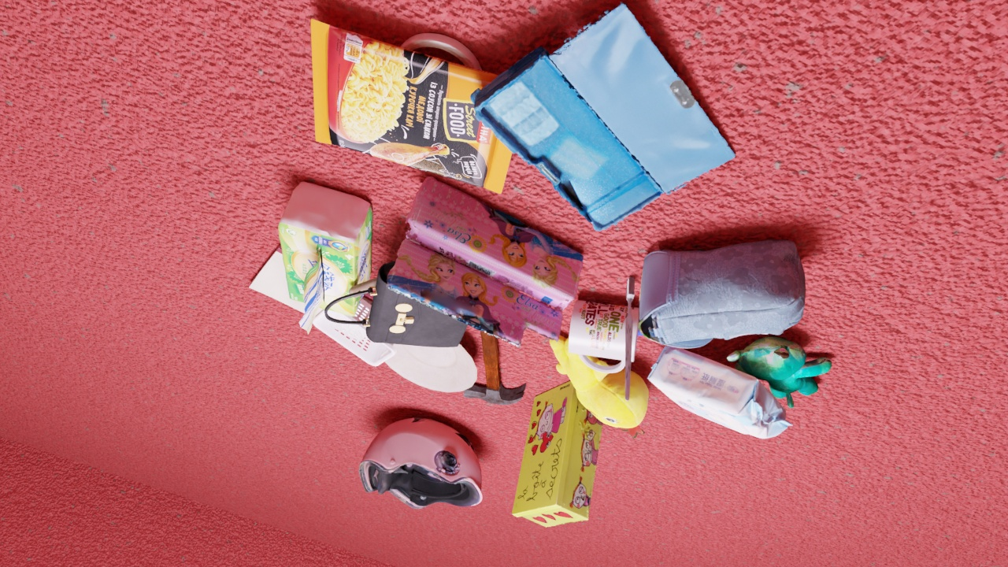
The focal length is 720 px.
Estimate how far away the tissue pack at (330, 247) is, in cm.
98.0
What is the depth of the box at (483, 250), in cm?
87.5
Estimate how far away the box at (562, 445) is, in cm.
120.8
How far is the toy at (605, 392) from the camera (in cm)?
111.6
